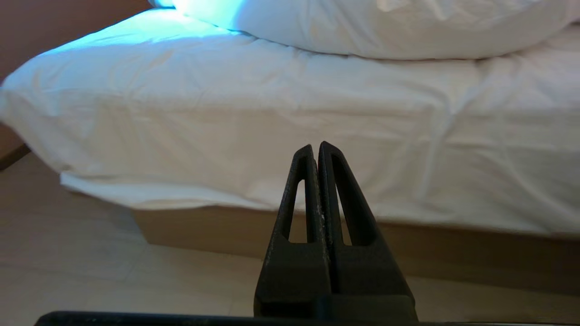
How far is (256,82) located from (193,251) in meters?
0.616

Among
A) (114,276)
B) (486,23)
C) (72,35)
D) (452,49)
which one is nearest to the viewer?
(486,23)

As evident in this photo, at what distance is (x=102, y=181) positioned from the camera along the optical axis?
68.6cm

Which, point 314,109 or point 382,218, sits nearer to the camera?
point 314,109

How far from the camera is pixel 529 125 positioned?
44.1 cm

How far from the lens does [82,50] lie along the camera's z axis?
68.0 centimetres

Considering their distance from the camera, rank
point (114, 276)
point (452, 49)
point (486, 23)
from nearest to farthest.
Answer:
point (486, 23) → point (452, 49) → point (114, 276)

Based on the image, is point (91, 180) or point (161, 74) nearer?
point (161, 74)

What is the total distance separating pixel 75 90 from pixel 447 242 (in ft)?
2.838

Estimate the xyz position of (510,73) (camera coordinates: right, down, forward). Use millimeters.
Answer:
(352, -150, 468)

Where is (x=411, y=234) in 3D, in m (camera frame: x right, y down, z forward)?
(0.281, 0.154, 0.682)

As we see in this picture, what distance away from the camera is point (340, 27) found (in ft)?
1.634

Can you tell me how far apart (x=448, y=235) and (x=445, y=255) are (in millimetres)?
87

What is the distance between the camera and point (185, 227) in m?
0.851

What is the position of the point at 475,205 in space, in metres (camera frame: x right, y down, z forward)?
(0.328, 0.068, 0.520)

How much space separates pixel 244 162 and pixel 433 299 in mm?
609

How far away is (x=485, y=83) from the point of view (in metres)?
0.459

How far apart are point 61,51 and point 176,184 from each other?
0.416 m

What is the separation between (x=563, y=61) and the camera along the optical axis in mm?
479

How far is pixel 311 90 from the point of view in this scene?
0.501 m

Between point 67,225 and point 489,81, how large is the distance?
1280 millimetres

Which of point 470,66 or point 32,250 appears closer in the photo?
point 470,66

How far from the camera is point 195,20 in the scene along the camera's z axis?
2.866 ft
